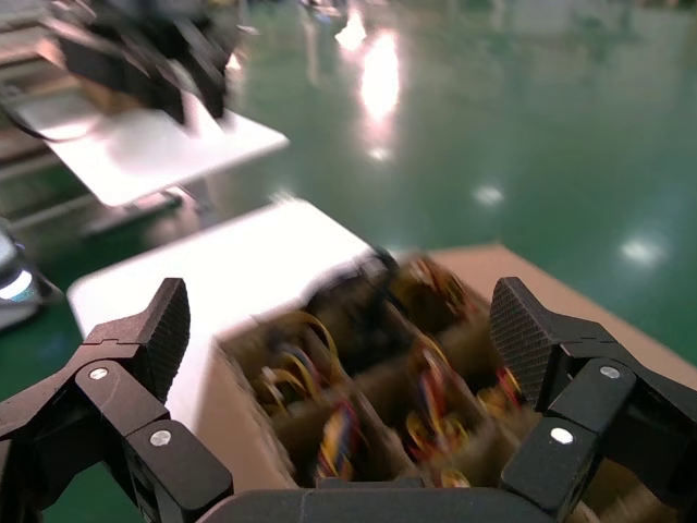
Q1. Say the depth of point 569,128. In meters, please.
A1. 2.99 metres

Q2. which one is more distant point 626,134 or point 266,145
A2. point 626,134

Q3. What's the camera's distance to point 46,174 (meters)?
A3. 2.56 metres

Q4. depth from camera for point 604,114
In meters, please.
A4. 3.15 metres

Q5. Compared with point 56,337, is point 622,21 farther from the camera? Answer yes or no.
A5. yes

